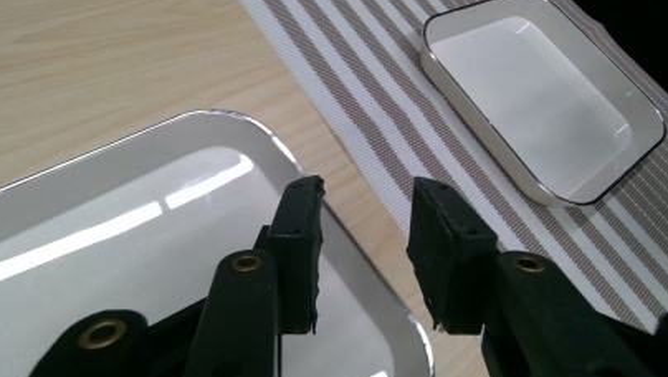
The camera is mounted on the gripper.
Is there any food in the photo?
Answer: No, there isn't any.
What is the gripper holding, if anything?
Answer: Nothing, it's empty.
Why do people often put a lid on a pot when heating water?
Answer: A lid keeps the heat in, so the water boils sooner.
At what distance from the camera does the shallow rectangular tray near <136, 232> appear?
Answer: I'd estimate 5.8 inches.
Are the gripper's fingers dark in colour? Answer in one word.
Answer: Yes
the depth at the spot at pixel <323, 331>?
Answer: Estimated at 5.9 inches.
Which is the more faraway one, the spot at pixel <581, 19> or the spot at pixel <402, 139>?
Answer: The spot at pixel <581, 19> lies farther out.
